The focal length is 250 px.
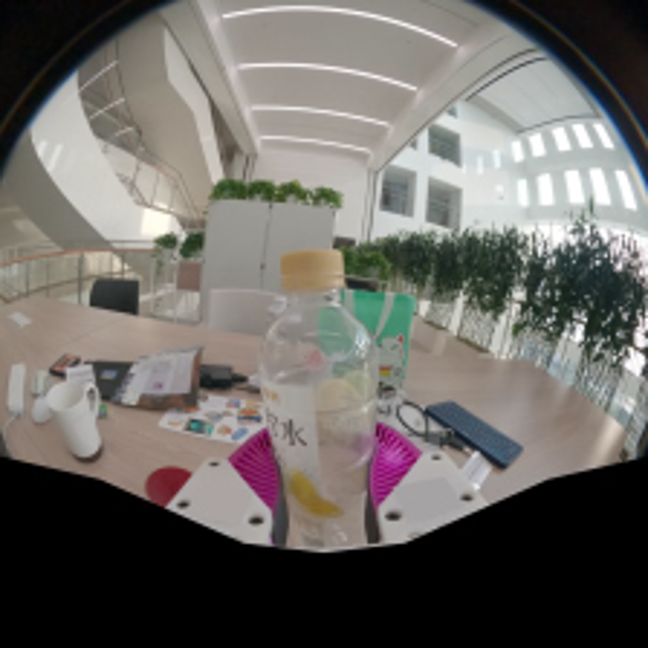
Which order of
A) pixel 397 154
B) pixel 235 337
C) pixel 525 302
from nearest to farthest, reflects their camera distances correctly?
pixel 235 337
pixel 525 302
pixel 397 154

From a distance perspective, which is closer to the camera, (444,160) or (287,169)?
(444,160)

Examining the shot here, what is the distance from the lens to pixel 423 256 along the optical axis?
160.61 inches

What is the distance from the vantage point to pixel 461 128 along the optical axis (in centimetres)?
390.5

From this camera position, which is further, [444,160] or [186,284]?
[444,160]

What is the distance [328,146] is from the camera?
641.9cm

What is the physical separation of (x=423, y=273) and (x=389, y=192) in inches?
143.90

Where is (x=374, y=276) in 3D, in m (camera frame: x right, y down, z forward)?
(0.642, -0.589, 3.142)

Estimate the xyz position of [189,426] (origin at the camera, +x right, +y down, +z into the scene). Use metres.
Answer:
(-0.246, 0.190, 0.387)

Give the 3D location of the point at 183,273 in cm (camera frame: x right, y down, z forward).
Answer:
(-185.1, -65.0, 293.3)

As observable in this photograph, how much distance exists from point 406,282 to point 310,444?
4.852m

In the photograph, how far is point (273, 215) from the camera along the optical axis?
2.793m

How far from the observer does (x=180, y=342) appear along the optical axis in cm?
75.8

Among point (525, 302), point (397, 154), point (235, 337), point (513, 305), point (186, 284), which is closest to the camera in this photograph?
point (235, 337)

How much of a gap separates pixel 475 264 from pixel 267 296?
279.8 cm

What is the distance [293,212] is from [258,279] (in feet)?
2.964

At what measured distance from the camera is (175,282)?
9.719 ft

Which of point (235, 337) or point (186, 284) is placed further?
point (186, 284)

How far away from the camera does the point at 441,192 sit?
539.1 centimetres

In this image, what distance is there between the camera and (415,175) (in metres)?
5.823

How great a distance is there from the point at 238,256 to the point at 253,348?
7.672ft

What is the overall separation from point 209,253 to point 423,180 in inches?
228.89

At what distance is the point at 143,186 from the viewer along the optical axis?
11.342 ft
